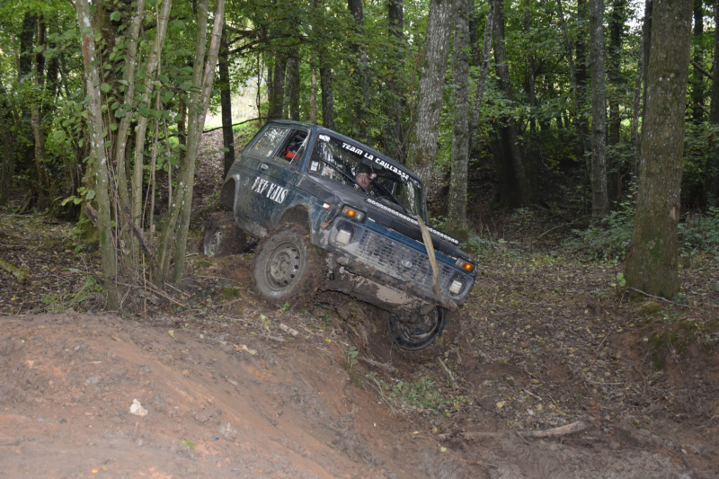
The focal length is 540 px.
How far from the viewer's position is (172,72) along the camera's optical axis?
508cm

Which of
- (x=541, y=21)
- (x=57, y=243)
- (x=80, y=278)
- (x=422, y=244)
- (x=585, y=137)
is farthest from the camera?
(x=541, y=21)

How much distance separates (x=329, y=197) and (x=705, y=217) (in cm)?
1101

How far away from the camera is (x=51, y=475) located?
2.34 metres

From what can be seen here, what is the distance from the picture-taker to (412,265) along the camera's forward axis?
5582 mm

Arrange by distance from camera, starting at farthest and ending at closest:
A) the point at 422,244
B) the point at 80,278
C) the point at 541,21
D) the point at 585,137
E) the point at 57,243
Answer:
the point at 541,21 > the point at 585,137 > the point at 57,243 > the point at 80,278 > the point at 422,244

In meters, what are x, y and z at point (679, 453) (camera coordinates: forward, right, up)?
(4.57, 2.71, -1.81)

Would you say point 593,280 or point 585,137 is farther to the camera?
point 585,137

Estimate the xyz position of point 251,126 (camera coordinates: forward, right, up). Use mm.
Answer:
(22531, -4513, 4719)

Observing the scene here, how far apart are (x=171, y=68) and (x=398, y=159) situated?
7.45m

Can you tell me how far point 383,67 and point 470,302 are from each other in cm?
610

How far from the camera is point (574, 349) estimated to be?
678 cm

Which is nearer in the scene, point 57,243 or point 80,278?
point 80,278

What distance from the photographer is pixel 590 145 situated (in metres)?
18.7

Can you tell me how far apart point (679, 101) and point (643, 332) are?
126 inches

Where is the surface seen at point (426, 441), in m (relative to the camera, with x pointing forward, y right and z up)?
(4.57, 0.57, -1.71)

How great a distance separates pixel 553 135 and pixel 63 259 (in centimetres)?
1738

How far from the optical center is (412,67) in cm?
1182

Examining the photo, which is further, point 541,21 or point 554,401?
point 541,21

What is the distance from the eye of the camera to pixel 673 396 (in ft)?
18.2

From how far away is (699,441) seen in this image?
4.72m

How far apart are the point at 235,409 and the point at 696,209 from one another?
14.4 metres

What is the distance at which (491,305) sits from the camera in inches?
334
